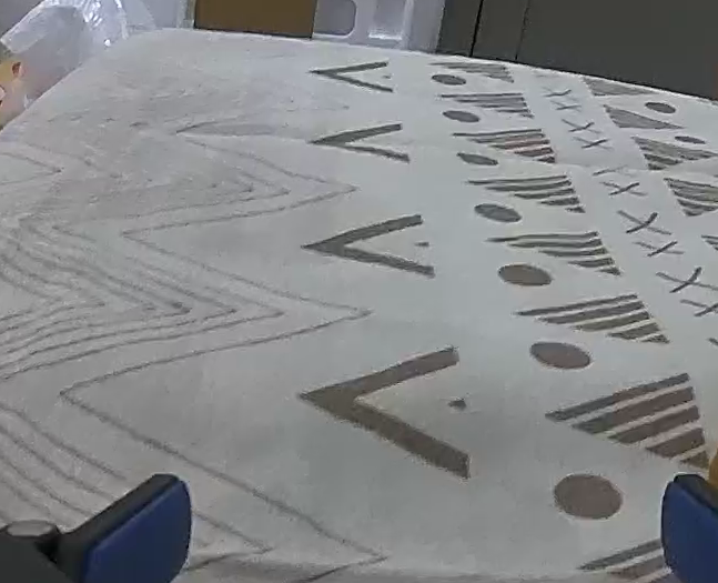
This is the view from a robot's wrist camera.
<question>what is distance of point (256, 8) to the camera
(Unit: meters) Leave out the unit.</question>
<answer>1.533</answer>
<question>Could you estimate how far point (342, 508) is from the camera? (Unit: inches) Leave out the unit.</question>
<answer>7.3</answer>
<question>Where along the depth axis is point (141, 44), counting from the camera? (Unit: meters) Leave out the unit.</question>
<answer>0.430</answer>
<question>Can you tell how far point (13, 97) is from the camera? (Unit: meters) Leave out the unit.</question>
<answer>1.449</answer>
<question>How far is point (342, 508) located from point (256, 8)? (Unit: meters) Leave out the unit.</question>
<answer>1.488</answer>
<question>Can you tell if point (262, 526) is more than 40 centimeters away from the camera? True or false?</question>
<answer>False.</answer>
